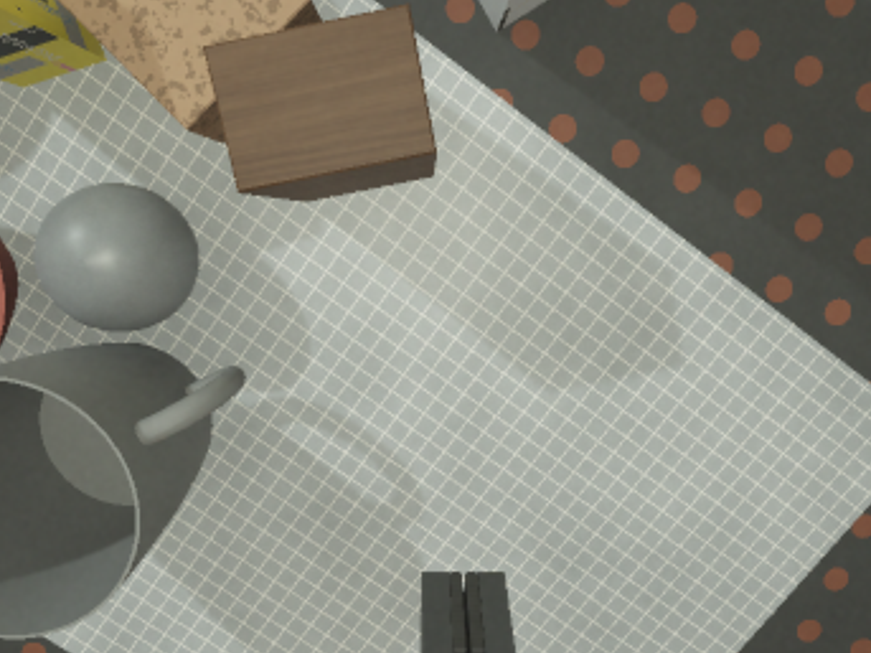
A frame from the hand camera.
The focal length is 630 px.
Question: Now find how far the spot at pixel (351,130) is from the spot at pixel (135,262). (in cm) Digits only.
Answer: 11.1

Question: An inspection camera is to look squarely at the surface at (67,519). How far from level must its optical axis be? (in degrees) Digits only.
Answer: 7

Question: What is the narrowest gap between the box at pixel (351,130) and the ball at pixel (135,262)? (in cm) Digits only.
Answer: 4.5

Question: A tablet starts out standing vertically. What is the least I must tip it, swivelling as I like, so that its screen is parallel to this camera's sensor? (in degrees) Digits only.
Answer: 80

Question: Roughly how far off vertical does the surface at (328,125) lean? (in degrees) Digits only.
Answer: 90

